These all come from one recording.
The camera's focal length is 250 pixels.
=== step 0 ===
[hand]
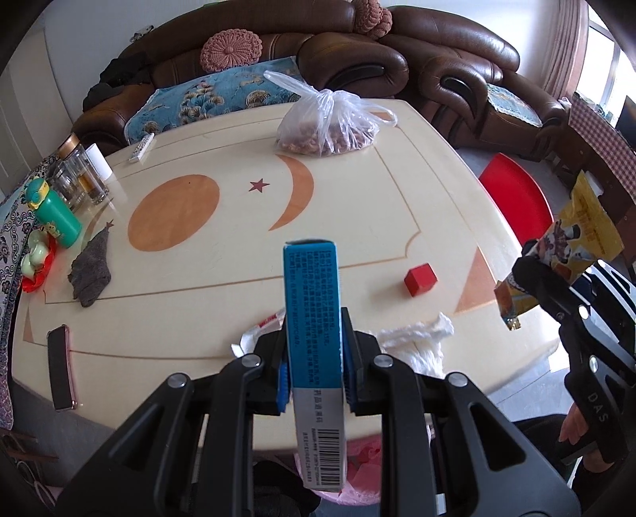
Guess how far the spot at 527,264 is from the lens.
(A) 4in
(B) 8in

(A)

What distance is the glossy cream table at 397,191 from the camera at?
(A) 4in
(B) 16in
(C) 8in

(B)

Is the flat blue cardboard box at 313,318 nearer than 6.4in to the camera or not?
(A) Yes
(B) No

(A)

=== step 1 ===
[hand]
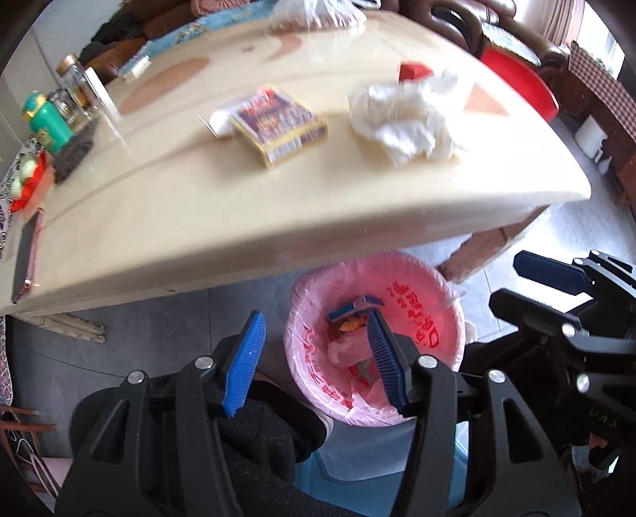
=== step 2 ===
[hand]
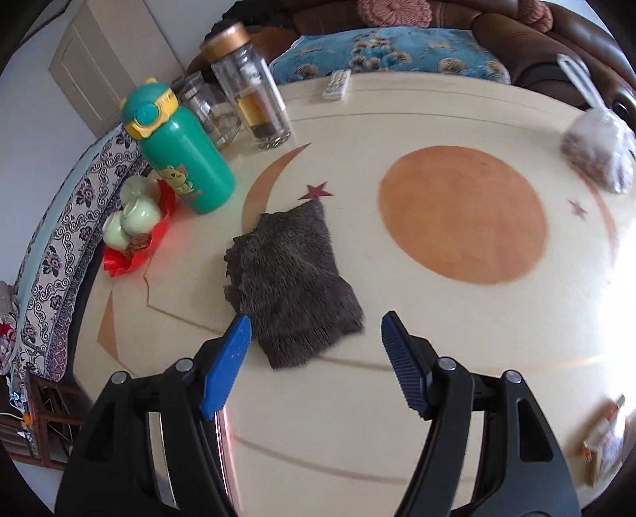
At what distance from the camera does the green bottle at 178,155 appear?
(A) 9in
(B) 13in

(A)

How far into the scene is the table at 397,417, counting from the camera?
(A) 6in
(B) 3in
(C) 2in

(A)

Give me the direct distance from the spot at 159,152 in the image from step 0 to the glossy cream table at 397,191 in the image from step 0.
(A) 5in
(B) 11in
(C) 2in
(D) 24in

(D)

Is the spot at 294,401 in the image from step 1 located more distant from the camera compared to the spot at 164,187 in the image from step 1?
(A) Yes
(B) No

(A)

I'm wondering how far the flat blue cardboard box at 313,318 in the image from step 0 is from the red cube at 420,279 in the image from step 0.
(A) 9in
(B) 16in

(A)

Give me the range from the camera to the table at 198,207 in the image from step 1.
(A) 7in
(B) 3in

(A)

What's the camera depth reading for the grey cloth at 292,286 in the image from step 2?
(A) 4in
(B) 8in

(B)

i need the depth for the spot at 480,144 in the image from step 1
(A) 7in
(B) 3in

(A)

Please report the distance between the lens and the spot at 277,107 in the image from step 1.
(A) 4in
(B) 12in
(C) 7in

(C)

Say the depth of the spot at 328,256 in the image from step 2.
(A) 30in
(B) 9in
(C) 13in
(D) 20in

(B)

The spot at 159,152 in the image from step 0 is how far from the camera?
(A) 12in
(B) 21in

(B)

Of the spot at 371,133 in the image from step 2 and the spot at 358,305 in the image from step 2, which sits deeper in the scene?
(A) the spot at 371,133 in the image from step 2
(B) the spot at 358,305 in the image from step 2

(A)

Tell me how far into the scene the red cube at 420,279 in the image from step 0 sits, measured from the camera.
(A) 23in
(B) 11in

(B)

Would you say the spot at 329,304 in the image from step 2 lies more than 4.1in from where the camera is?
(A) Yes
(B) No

(A)

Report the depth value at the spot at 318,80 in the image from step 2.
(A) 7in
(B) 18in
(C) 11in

(B)

